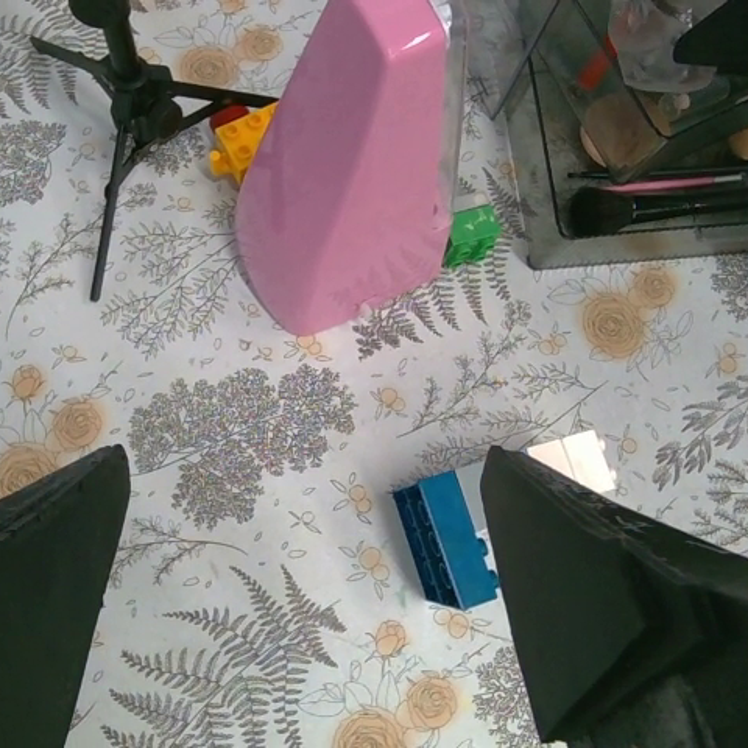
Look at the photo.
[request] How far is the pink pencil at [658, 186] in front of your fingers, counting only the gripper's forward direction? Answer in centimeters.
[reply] Around 29.3 centimeters forward.
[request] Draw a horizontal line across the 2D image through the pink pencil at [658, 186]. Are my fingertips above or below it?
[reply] In the 2D image, the fingertips are below the pink pencil at [658, 186].
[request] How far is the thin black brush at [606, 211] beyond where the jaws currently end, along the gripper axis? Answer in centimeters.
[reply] Roughly 27.5 centimeters ahead of the tips.
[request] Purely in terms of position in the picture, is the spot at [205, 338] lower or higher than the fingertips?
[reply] The spot at [205, 338] is higher in the picture.
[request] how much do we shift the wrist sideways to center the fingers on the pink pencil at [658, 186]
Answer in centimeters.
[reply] It comes to 22.8 centimeters right.
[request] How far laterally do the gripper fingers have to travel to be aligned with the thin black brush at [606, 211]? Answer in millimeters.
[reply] My estimate is 191 millimeters right.
